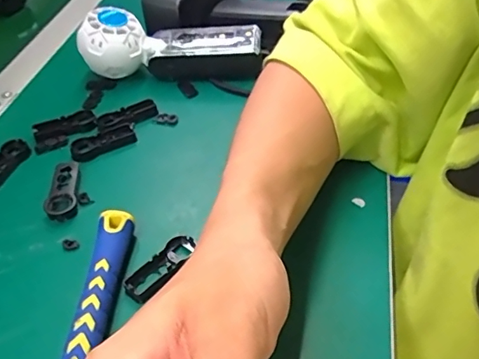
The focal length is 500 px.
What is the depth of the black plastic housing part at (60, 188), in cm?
37.1
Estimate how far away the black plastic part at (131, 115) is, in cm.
44.0
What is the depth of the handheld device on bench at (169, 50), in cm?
47.7
